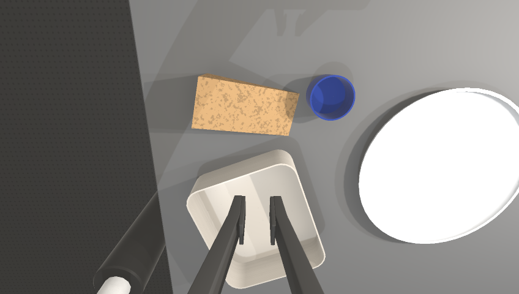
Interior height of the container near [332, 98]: 32 mm
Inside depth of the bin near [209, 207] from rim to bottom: 53 mm
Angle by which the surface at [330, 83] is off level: 0°
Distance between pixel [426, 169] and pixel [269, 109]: 271 mm
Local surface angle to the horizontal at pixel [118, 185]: 0°
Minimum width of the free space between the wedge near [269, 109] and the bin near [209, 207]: 24 mm
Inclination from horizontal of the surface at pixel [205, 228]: 90°
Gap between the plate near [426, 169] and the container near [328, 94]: 62 mm
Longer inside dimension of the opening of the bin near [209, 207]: 187 mm
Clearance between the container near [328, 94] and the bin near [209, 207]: 73 mm
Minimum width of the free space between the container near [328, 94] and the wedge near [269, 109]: 9 mm
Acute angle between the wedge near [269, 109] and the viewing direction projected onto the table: 76°
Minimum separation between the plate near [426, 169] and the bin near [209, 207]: 81 mm
